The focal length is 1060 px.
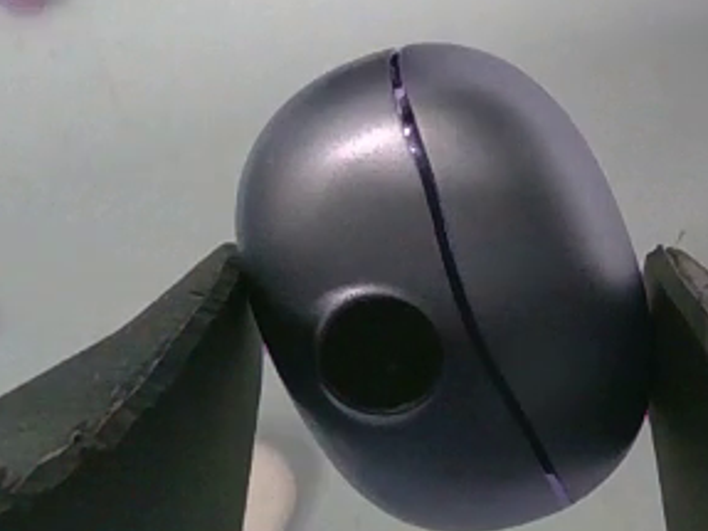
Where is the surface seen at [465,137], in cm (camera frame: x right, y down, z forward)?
(1.3, -1.5, 12.0)

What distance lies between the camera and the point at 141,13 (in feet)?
1.612

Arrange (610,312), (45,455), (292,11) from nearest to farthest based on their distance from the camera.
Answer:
(45,455) → (610,312) → (292,11)

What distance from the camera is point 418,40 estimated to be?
54.5 centimetres

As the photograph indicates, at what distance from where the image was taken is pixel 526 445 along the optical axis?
12.9cm

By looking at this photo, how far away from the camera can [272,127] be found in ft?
0.435

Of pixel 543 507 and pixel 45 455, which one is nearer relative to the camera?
pixel 45 455

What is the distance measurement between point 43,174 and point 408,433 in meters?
0.355

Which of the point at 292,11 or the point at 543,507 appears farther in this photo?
the point at 292,11

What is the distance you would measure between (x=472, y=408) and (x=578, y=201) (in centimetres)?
2.7

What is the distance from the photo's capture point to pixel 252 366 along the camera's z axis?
13.8 centimetres

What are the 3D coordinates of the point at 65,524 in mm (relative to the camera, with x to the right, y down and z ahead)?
(-19, 17, 76)

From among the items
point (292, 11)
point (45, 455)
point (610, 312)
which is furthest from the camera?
point (292, 11)

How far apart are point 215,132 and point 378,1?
121 millimetres

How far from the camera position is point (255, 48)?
1.667 ft

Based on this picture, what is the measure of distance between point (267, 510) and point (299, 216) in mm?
326

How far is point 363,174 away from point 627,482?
425 mm

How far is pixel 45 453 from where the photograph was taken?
82mm

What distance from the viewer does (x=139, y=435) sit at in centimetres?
9.2

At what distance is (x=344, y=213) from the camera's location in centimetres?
12.2

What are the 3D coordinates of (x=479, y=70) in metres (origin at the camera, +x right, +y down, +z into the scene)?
(0.015, -0.024, 0.127)

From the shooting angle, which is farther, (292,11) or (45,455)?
(292,11)

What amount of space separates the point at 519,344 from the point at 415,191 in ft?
0.070
